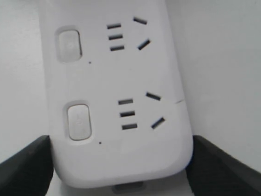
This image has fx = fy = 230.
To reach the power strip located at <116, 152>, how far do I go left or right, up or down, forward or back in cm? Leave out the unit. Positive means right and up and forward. (-0.3, 1.2, -0.9)
